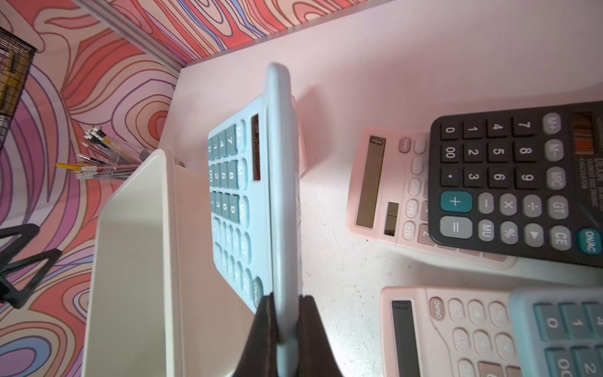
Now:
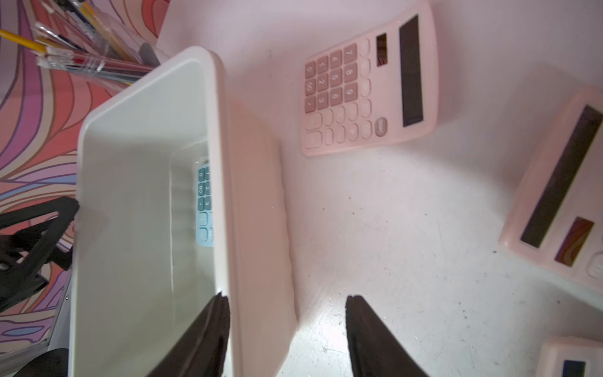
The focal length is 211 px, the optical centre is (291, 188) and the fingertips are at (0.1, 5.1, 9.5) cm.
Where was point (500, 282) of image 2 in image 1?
[375, 262]
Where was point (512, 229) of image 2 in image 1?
[349, 218]
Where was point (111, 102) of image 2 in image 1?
[113, 195]
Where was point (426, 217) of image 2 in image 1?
[325, 226]
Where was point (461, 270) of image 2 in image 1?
[351, 259]
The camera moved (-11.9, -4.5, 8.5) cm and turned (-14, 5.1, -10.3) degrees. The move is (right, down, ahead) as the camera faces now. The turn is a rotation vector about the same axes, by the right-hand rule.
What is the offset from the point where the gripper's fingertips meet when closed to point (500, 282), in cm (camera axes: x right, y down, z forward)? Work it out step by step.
In image 1: (375, 262)
Lens distortion: small
Without the rotation = (375, 262) rotated by (14, -5.1, 10.3) degrees = (341, 217)
Parallax in x = 341 - 500 = -159 px
Pixels from centre = 341 - 291 = 50 px
Depth = (focal length * move right - pixels from centre * move ahead) / parallax = (211 * (-11.9) - 50 * 8.5) / (-159) = (-2510.9 - 425) / (-159) = -2935.9 / (-159) = 18.5 cm
Right of the camera ~ 18.4 cm
Down from the camera ~ 7.8 cm
Offset = (right, down, depth) - fingertips = (18.4, 7.8, 18.5) - (0.1, 5.1, 9.5) = (18.3, 2.7, 9.0) cm
Between the fingers? no
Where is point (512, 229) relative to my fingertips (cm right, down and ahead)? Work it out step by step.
In image 1: (349, 218)
Lens distortion: small
Without the rotation = (349, 218) rotated by (14, -5.1, 10.3) degrees = (327, 174)
Parallax in x = 327 - 512 = -185 px
Pixels from centre = 327 - 291 = 36 px
Depth = (focal length * move right - pixels from centre * move ahead) / parallax = (211 * (-11.9) - 36 * 8.5) / (-185) = (-2510.9 - 306) / (-185) = -2816.9 / (-185) = 15.2 cm
Right of the camera ~ 16.0 cm
Down from the camera ~ 2.8 cm
Offset = (right, down, depth) - fingertips = (16.0, 2.8, 15.2) - (0.1, 5.1, 9.5) = (15.9, -2.3, 5.7) cm
Between the fingers? no
